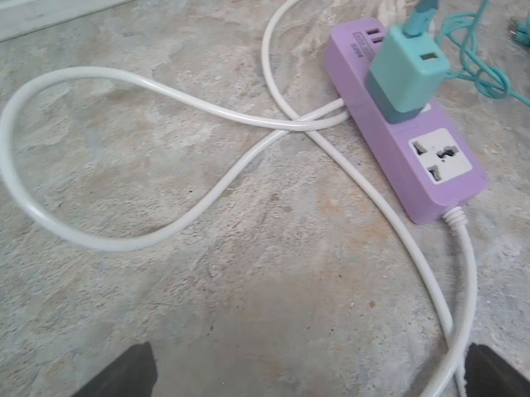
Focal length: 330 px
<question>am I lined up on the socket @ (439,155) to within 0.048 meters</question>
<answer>Nope</answer>
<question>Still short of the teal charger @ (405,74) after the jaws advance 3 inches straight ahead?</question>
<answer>Yep</answer>
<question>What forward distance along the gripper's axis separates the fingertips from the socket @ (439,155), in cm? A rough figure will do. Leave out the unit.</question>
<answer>14</answer>
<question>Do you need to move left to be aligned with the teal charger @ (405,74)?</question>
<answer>Nope</answer>
